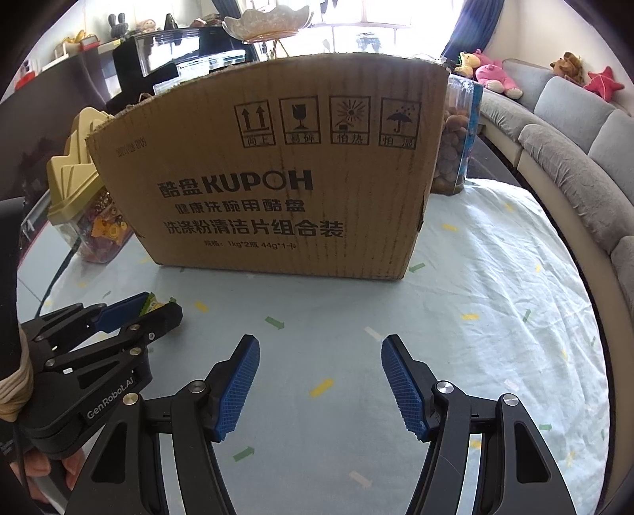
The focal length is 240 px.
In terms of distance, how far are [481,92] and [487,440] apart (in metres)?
0.28

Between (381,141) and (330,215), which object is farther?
(330,215)

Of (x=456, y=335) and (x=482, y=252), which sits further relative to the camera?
(x=482, y=252)

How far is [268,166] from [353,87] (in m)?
0.06

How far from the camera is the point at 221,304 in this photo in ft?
0.59

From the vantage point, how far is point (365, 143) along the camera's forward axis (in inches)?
3.77

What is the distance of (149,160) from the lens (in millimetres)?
109

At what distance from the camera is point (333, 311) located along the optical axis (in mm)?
169

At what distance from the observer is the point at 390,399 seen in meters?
0.13

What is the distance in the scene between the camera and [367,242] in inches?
5.81

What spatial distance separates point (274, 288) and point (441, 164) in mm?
213

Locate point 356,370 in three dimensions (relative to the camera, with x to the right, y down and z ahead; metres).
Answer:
(0.022, 0.061, 0.142)

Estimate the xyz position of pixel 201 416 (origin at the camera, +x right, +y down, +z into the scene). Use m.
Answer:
(-0.038, 0.047, 0.062)

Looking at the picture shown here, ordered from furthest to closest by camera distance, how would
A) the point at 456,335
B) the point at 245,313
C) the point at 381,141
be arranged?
the point at 245,313
the point at 456,335
the point at 381,141

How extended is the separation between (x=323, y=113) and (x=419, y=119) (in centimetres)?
4.1

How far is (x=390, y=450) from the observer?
109 millimetres

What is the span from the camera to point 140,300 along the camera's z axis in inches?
5.98
